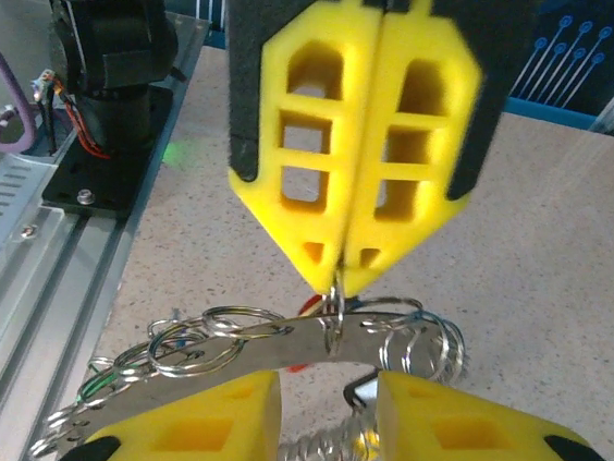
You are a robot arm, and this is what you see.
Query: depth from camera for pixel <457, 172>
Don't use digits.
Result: nine centimetres
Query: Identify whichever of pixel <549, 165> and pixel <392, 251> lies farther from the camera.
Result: pixel <549, 165>
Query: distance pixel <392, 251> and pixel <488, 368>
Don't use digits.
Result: thirty-one centimetres
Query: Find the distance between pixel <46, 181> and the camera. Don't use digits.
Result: thirty-eight centimetres
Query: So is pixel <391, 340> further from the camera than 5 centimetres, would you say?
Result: yes
